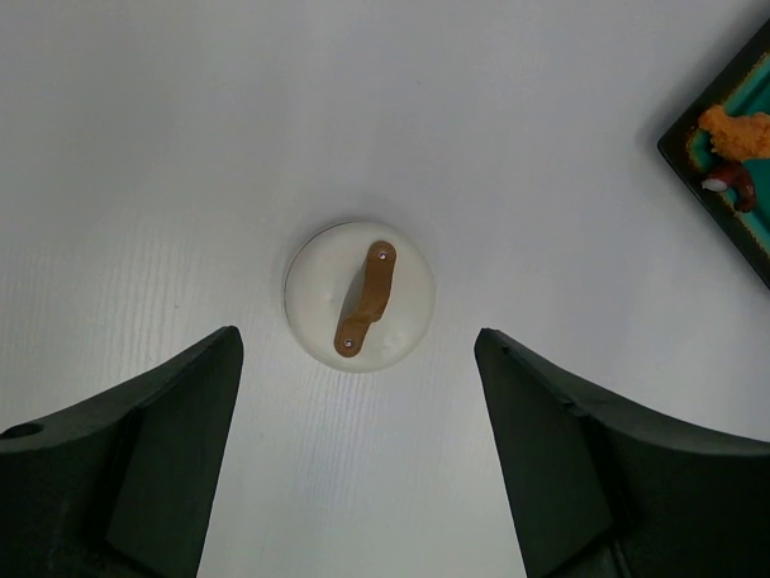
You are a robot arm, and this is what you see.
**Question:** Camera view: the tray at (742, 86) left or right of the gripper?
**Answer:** Right

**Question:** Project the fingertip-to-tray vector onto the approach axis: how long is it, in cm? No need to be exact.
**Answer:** Roughly 30 centimeters

